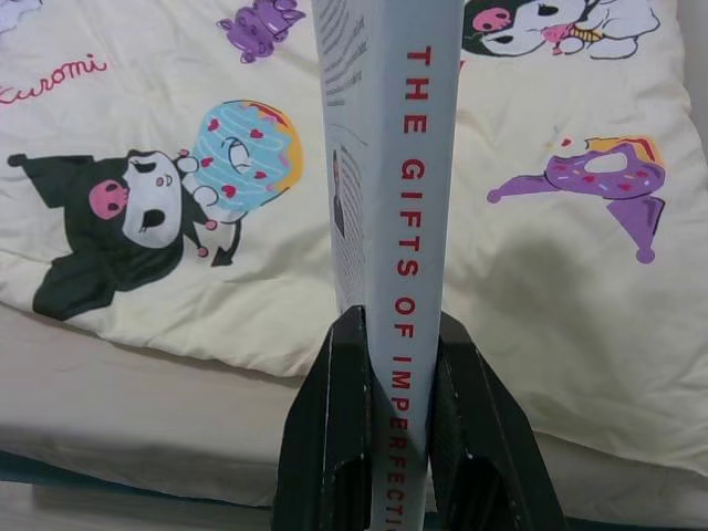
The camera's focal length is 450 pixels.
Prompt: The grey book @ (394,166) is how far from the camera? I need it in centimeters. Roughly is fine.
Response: ~7 centimeters

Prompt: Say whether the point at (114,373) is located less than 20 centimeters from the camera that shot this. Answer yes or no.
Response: no

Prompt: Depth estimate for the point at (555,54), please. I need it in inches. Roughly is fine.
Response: ~17 inches

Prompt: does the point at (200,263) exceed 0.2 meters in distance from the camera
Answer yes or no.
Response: yes

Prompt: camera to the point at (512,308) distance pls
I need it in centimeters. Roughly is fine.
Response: ~34 centimeters

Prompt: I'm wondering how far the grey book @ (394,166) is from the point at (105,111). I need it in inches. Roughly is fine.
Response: ~20 inches

